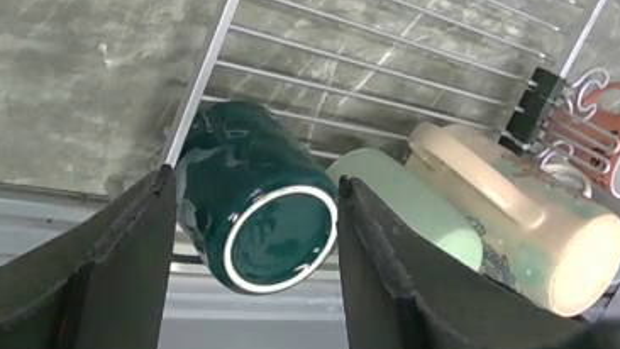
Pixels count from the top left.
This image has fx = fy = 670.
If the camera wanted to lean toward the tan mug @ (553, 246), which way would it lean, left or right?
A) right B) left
A) right
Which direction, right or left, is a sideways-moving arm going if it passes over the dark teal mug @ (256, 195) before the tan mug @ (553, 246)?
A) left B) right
B) right
